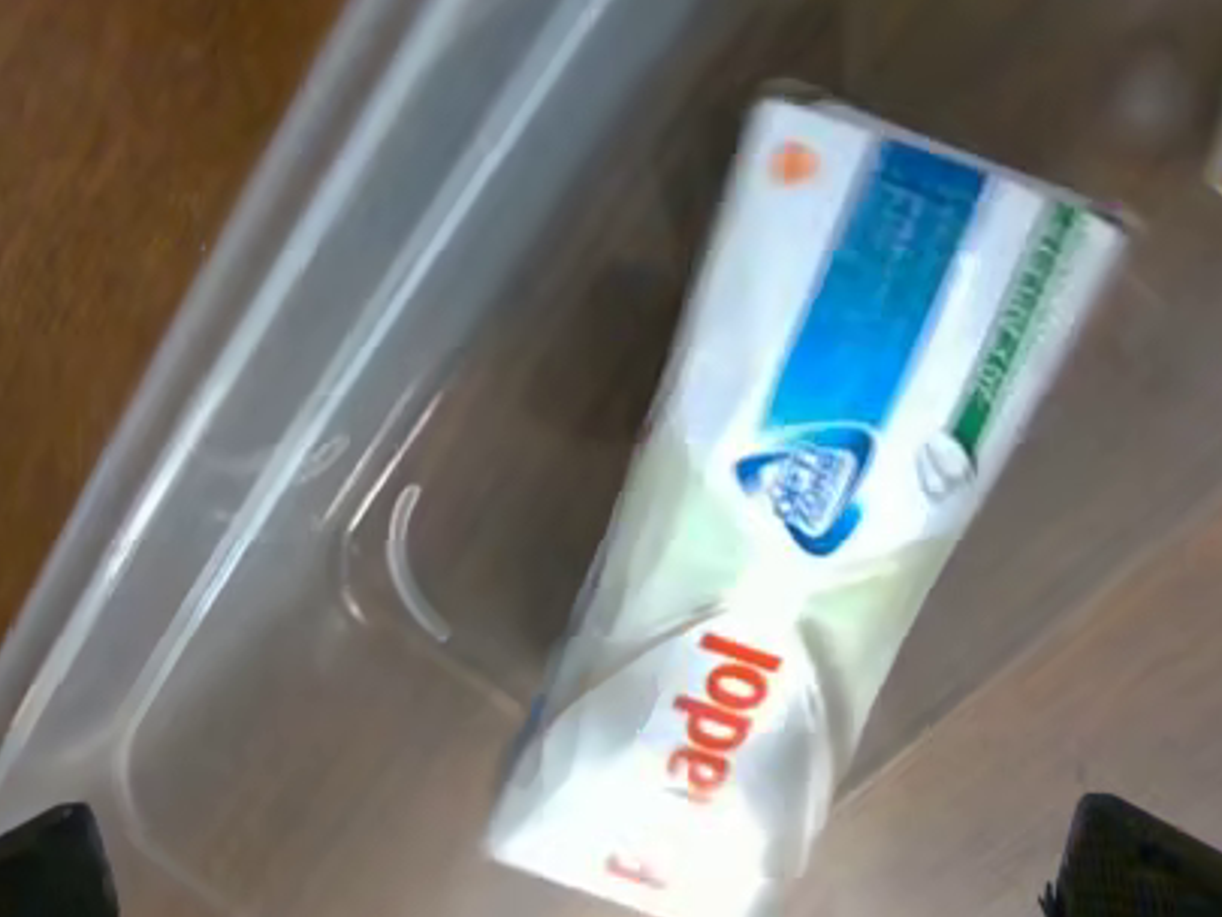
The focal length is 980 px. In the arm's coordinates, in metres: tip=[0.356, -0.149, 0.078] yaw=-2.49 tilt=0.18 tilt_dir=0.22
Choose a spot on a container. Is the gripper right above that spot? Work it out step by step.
Container: at (215, 490)
Where the gripper would land: (645, 623)
Gap right in the image ≈ -0.088 m
Gap up in the image ≈ -0.001 m
Image right, in the arm's axes = (cos(yaw), sin(yaw)) = (cos(-2.49), sin(-2.49)) = (-0.795, -0.606)
Image up, in the arm's axes = (-sin(yaw), cos(yaw)) = (0.606, -0.795)
Move = gap right * image right + gap up * image up = -0.088 * (-0.795, -0.606) + (-0.001) * (0.606, -0.795) = (0.069, 0.054) m
Target = tip + move = (0.356, -0.149) + (0.069, 0.054) = (0.425, -0.095) m
Distance to move = sqrt(0.069^2 + 0.054^2) = 0.088 m
Lined up (within 0.02 m)? 0.088 >= 0.02, so no
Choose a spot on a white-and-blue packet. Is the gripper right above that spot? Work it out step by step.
White-and-blue packet: at (789, 613)
Where the gripper would land: (645, 623)
Gap right in the image ≈ 0.020 m
Gap up in the image ≈ 0.003 m
Image right, in the arm's axes = (cos(yaw), sin(yaw)) = (cos(-2.49), sin(-2.49)) = (-0.795, -0.606)
Image up, in the arm's axes = (-sin(yaw), cos(yaw)) = (0.606, -0.795)
Move = gap right * image right + gap up * image up = 0.020 * (-0.795, -0.606) + 0.003 * (0.606, -0.795) = (-0.014, -0.015) m
Target = tip + move = (0.356, -0.149) + (-0.014, -0.015) = (0.342, -0.164) m
Distance to move = sqrt((-0.014)^2 + (-0.015)^2) = 0.021 m
Lined up (within 0.02 m)? 0.021 >= 0.02, so no
